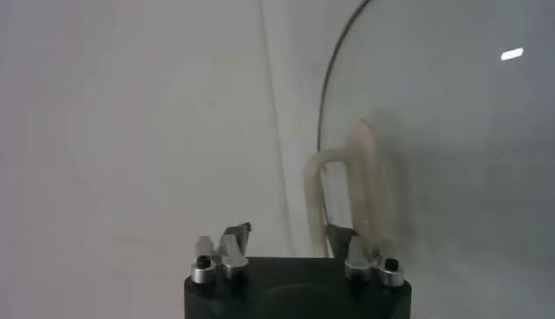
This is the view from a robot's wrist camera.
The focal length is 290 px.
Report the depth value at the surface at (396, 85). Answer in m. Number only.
0.202
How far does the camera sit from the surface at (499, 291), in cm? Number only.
14.9
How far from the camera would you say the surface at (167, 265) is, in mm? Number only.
522
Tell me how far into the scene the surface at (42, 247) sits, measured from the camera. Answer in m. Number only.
0.484
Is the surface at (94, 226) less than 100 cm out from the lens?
yes
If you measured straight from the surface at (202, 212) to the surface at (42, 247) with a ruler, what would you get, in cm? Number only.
27.3
